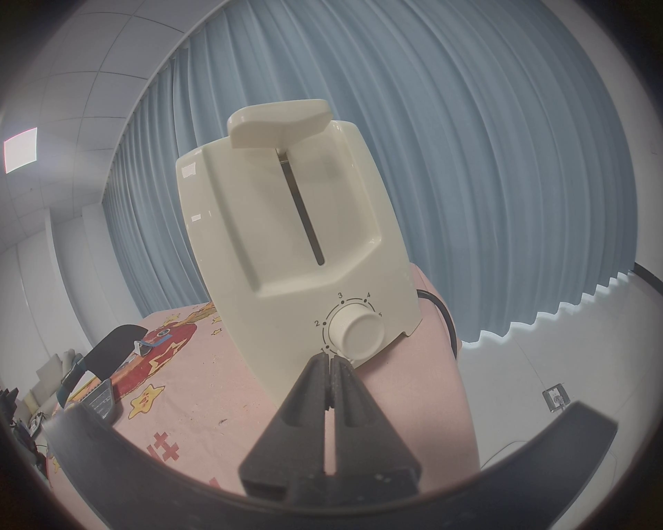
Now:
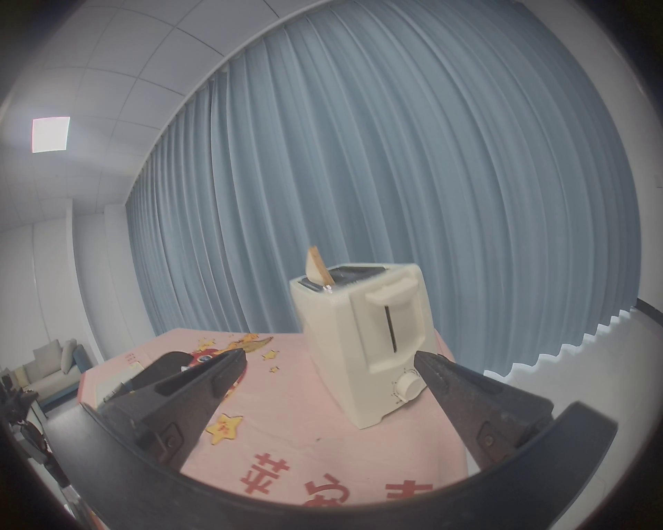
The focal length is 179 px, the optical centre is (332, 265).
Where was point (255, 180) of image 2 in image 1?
hidden
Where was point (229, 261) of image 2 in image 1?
hidden
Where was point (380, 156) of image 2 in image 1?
[348, 100]
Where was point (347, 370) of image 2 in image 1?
[213, 288]
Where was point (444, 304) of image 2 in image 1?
[433, 258]
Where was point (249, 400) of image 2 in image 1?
[179, 368]
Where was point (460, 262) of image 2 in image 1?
[447, 210]
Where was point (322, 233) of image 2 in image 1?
hidden
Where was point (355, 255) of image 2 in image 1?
hidden
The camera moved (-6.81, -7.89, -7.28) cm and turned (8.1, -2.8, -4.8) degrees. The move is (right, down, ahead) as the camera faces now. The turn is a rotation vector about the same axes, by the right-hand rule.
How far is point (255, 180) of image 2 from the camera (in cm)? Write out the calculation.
Same point in image 1: hidden, so can't triangulate
Depth by eye ≈ 97.0 cm
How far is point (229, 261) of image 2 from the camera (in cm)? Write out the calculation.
Same point in image 1: hidden, so can't triangulate
Depth by eye ≈ 109.7 cm
